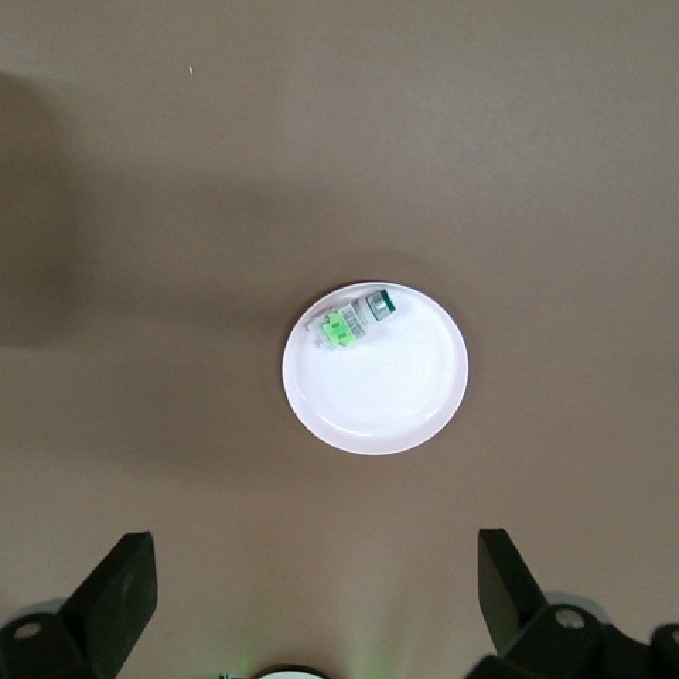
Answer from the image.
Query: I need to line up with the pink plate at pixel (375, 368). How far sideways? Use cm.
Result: Right by 3.8 cm
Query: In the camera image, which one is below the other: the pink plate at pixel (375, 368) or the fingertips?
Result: The fingertips
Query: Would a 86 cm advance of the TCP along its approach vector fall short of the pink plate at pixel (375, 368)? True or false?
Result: False
